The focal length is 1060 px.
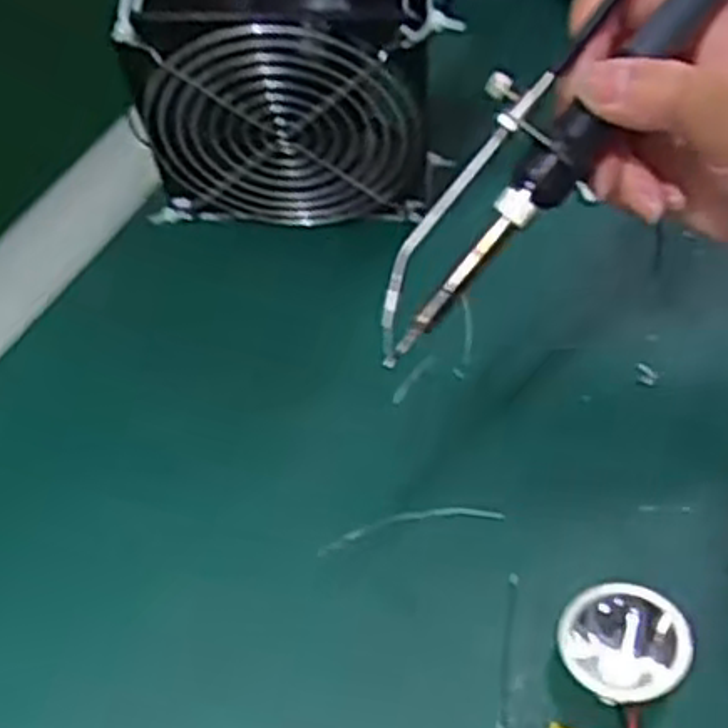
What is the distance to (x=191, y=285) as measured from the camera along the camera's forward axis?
1.531 feet

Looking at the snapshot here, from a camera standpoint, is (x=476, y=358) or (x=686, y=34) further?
(x=476, y=358)

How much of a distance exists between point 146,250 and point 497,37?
8.21 inches

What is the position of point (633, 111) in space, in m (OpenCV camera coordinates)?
(0.081, -0.075, 0.317)

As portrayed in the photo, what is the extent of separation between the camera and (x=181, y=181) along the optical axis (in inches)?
19.03

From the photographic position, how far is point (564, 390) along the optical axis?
1.471 feet

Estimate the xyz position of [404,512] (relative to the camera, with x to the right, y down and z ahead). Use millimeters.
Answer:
(16, 61, 428)

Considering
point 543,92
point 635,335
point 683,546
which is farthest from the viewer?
point 635,335

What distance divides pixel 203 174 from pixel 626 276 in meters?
0.193

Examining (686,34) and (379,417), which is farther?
(379,417)

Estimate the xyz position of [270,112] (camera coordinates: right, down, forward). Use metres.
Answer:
(-0.038, -0.103, 0.441)

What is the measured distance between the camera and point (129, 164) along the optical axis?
0.509 m

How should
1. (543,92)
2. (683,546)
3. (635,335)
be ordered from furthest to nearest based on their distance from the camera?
1. (635,335)
2. (683,546)
3. (543,92)

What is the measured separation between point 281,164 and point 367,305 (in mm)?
71

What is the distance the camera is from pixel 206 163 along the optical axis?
1.543 feet

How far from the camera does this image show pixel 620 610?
38.4cm

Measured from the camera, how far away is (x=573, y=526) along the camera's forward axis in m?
0.415

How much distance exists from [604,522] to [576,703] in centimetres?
7.4

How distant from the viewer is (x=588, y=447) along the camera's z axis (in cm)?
43.4

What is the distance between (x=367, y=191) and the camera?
478 mm

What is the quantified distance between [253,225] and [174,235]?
0.123 ft

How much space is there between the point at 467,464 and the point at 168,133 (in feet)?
0.623
